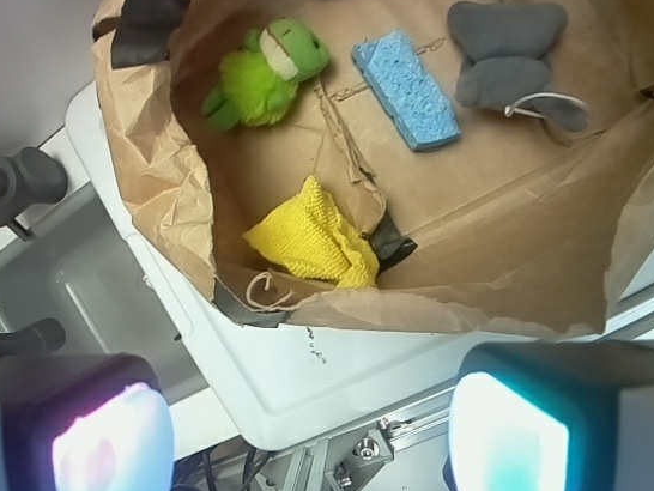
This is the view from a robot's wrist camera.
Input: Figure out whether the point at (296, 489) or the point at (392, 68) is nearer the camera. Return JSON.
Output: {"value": "point at (392, 68)"}
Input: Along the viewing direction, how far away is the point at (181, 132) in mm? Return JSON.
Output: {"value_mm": 159}
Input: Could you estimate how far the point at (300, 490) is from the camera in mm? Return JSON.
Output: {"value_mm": 250}
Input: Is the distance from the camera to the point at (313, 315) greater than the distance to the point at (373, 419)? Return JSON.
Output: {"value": false}
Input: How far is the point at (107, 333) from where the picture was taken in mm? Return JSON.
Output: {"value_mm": 364}
